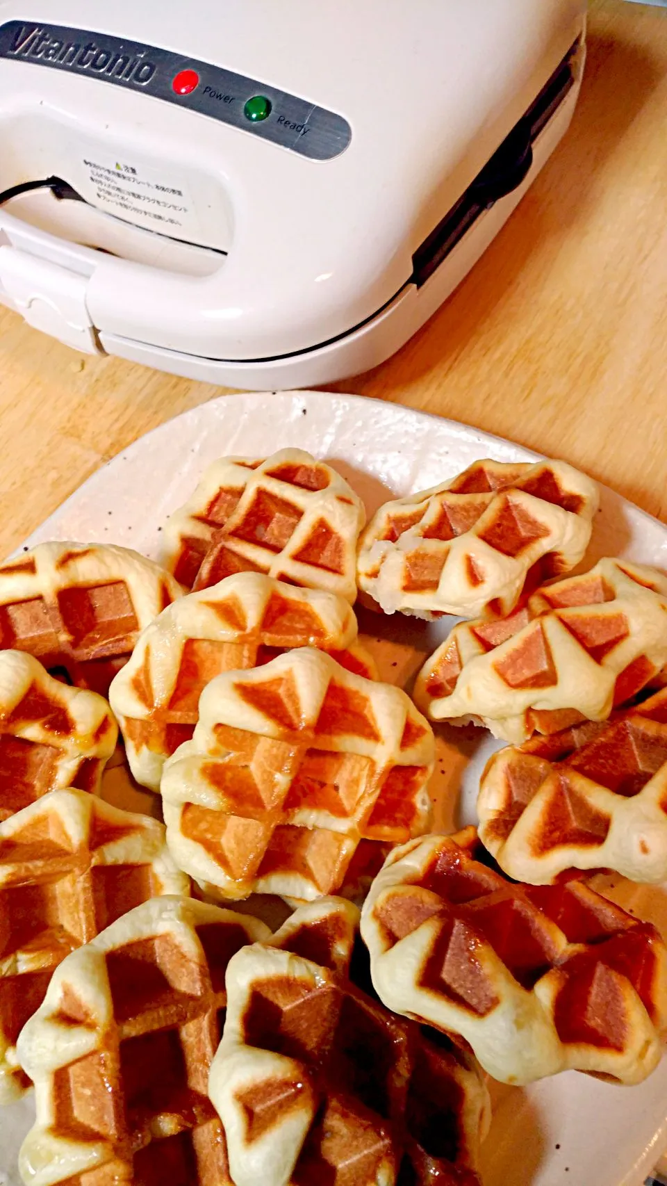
Set the gripper width for the golden brown waffle at column 294, row 778: how wide is it? No need to be exact. Spell it out.
=> Eighty-six millimetres
which is deeper the golden brown waffle at column 294, row 778 or the japanese warning label
=> The japanese warning label
I'd like the real length of the japanese warning label, please. No need to be exact. Spell it out.
=> Forty-eight millimetres
